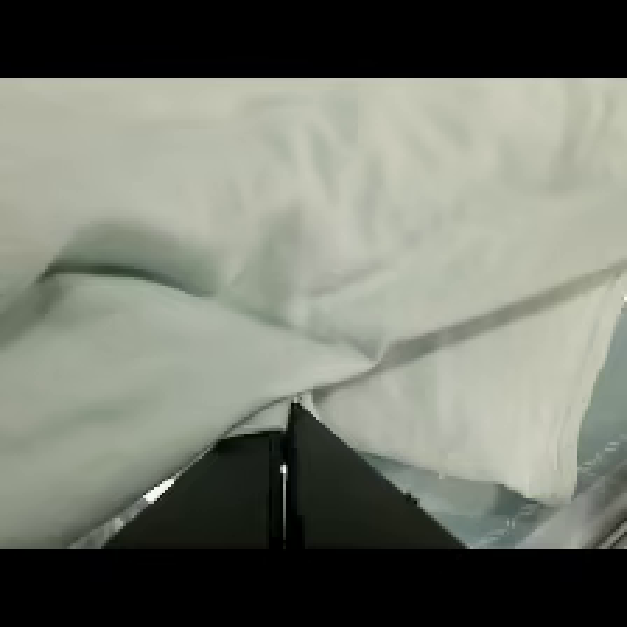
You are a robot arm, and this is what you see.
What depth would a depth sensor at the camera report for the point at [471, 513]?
13.9 inches
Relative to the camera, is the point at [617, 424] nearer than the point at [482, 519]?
Nope
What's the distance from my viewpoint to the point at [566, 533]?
16.7 inches
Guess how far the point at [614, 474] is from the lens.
17.9 inches
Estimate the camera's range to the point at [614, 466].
17.8 inches
